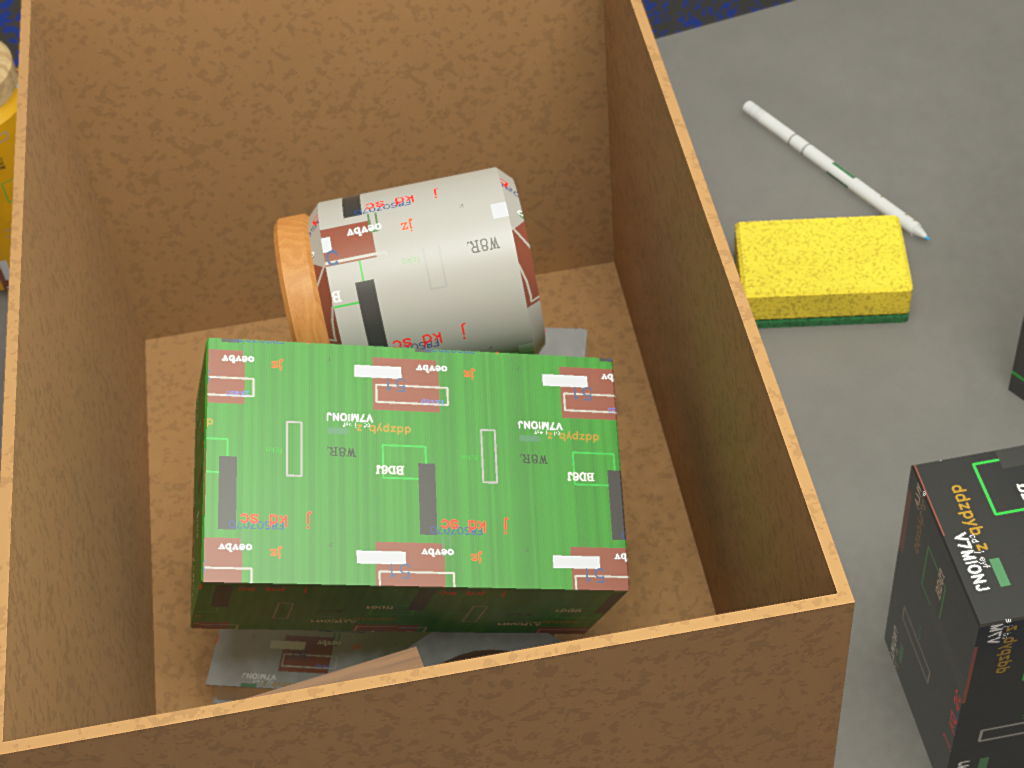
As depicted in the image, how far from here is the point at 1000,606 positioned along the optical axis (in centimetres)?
63.5

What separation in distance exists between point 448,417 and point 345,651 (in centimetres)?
13.6

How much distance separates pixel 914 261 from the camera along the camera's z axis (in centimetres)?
92.5

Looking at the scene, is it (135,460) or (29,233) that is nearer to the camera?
(29,233)

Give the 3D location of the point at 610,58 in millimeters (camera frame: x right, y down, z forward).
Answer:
(46, -152, 819)

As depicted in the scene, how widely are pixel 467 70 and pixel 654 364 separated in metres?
0.166

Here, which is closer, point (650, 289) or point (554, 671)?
point (554, 671)

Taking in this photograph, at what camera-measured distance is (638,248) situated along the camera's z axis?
83.4cm

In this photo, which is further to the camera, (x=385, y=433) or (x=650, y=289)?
(x=650, y=289)

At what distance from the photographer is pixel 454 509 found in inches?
26.67

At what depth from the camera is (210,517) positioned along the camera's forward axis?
654mm

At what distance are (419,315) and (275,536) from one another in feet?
0.375

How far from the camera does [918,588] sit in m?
0.702

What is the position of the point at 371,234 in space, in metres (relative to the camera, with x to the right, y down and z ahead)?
(-0.057, -0.061, 0.716)

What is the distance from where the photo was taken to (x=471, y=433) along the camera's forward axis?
69.2 cm

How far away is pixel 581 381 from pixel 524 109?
19.3cm

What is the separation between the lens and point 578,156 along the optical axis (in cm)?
87.8

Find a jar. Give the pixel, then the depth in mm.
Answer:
[414, 268], 711 mm

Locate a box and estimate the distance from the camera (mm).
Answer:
(404,490), 676 mm
